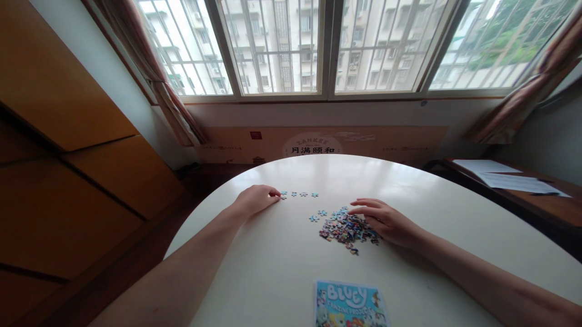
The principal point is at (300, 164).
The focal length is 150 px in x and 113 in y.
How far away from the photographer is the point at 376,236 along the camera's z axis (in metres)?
0.303

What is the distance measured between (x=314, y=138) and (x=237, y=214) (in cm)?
120.4

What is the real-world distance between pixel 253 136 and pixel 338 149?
2.816 feet

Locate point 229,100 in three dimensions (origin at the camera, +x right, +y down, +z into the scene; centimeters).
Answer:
(-60.7, -72.2, 123.5)

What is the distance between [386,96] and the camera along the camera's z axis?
1184 mm

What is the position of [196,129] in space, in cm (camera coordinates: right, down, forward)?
(-94.8, -41.7, 130.7)

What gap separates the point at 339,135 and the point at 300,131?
0.362 metres

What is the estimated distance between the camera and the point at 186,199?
4.544 ft

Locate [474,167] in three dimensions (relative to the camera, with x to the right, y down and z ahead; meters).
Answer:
(1.252, 0.037, 1.052)

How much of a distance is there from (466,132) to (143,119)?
270.5cm

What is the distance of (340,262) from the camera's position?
0.844 feet

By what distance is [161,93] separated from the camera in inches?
41.68

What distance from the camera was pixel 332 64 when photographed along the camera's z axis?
3.458ft

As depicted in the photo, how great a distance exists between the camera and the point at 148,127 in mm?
1256

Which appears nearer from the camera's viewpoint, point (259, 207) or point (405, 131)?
point (259, 207)

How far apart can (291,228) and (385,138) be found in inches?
55.26

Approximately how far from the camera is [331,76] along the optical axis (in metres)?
1.087

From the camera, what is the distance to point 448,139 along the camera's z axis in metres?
1.294

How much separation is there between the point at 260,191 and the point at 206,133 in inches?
56.74
